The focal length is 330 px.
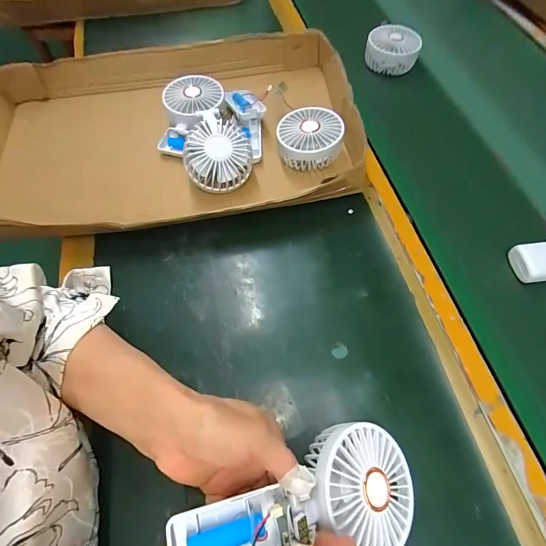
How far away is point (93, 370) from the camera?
9.67 inches

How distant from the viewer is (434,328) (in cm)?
34.7

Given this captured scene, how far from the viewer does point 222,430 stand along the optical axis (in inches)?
8.19

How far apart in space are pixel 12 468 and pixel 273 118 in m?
0.481

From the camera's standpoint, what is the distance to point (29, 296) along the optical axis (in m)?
0.268

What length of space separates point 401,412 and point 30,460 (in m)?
0.293

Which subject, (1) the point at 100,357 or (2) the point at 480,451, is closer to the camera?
(1) the point at 100,357

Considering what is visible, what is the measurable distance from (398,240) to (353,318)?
116mm

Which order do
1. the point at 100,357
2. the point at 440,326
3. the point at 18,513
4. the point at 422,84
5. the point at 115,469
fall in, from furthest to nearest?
the point at 422,84 → the point at 440,326 → the point at 115,469 → the point at 100,357 → the point at 18,513

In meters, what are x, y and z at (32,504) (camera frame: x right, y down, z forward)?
(-0.145, 0.139, 0.197)

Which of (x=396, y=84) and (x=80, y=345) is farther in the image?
(x=396, y=84)

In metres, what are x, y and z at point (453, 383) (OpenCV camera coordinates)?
(0.177, 0.108, 0.320)

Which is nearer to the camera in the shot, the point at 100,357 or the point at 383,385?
the point at 100,357

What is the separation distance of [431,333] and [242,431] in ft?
0.761

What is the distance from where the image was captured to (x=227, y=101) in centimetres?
48.5

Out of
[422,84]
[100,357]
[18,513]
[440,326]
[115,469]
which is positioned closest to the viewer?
[18,513]

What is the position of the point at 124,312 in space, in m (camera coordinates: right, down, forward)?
(-0.165, 0.044, 0.364)

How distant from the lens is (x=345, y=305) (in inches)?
14.27

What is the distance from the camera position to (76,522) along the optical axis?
22.2 cm

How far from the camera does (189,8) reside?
673 mm

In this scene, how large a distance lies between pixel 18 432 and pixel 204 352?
0.166 meters

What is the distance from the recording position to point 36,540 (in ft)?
0.636
